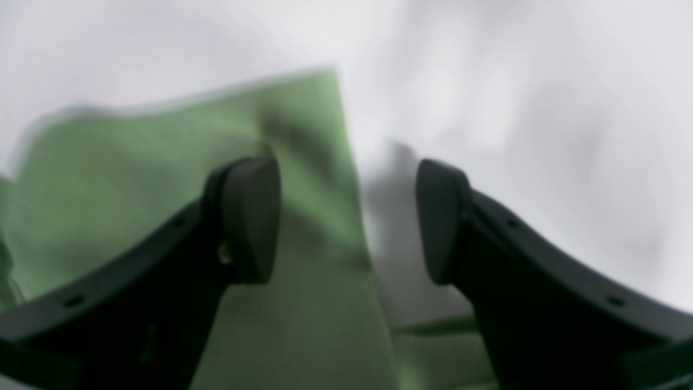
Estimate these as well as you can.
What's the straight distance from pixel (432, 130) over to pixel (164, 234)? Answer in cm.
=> 10.1
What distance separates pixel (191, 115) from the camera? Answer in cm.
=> 13.9
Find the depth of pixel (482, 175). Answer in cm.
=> 11.9
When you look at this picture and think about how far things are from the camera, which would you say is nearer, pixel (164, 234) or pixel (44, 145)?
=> pixel (164, 234)
